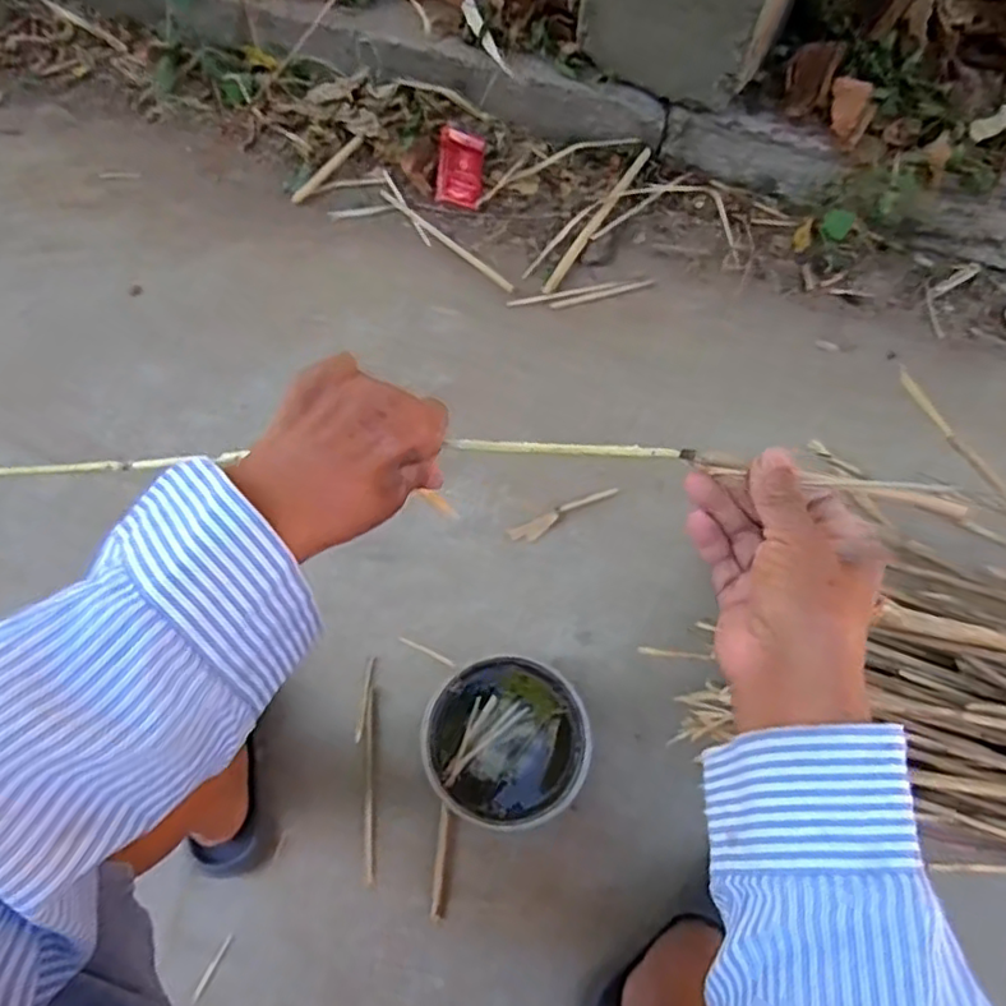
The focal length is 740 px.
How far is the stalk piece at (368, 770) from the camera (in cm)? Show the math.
Opposite edges: (367, 662), (367, 885)
True span ≈ 23.4 cm
Span in the image = 885 - 662 = 223 px
Distance = focal length · true span / span in the image = 740 · 23.4 / 223 = 77.7 cm
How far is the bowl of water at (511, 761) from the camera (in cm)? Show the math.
Opposite edges: (506, 654), (506, 831)
True span ≈ 18.0 cm
Span in the image = 831 - 654 = 177 px
Distance = focal length · true span / span in the image = 740 · 18.0 / 177 = 75.3 cm
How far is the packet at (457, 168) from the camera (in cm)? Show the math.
Opposite edges: (463, 131), (457, 207)
True span ≈ 9.8 cm
Span in the image = √((463 - 457)² + (207 - 131)²) = 76 px
Distance = focal length · true span / span in the image = 740 · 9.8 / 76 = 95.4 cm
